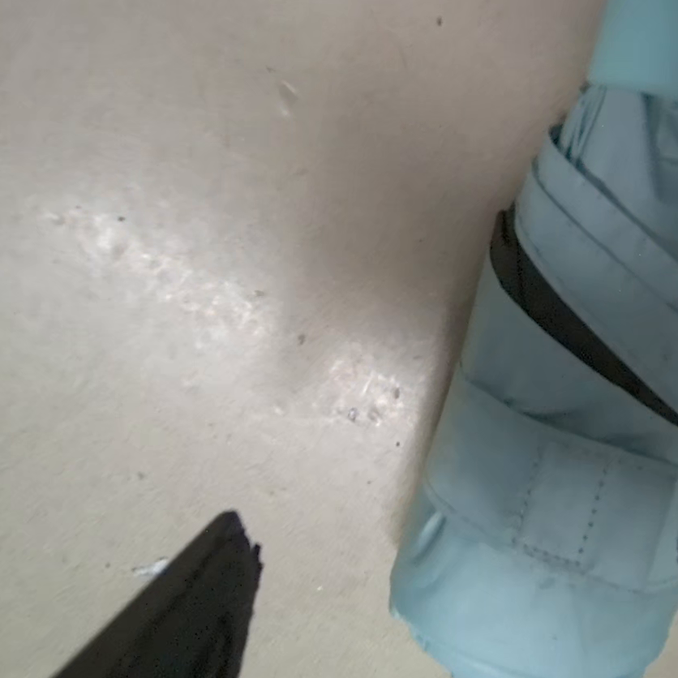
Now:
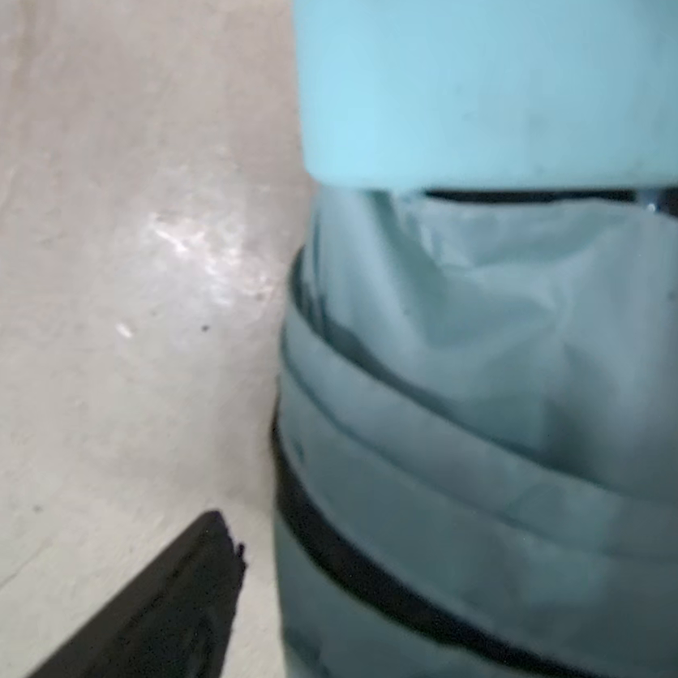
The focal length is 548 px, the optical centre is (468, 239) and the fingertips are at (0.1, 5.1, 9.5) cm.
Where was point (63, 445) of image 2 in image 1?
out of view
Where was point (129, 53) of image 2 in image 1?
[63, 1]
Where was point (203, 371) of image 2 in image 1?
[120, 255]
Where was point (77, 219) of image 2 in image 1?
[16, 129]
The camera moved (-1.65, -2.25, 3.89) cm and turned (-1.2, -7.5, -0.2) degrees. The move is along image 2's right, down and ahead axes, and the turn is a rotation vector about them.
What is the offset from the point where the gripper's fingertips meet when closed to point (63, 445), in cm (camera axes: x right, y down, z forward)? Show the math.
Same point in image 1: out of view, so can't triangulate
Depth by eye ≈ 10.5 cm
Right of the camera ≈ -7.8 cm
Down from the camera ≈ 3.7 cm
From the fingertips = (right, down, depth) − fingertips = (-7.8, 3.7, 10.5) − (0.1, 5.1, 9.5) = (-7.9, -1.4, 1.0) cm
Would closing now pinch that exact spot? no
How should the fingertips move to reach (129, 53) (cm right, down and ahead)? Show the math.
Same point in image 1: (63, 1)
Lens distortion: small, but non-square pixels can throw off triangulation
Depth by eye ≈ 8.8 cm
Right of the camera ≈ -5.5 cm
Down from the camera ≈ -2.8 cm
From the fingertips = (right, down, depth) − fingertips = (-5.5, -2.8, 8.8) − (0.1, 5.1, 9.5) = (-5.6, -7.9, -0.7) cm
Would closing now pinch that exact spot? no
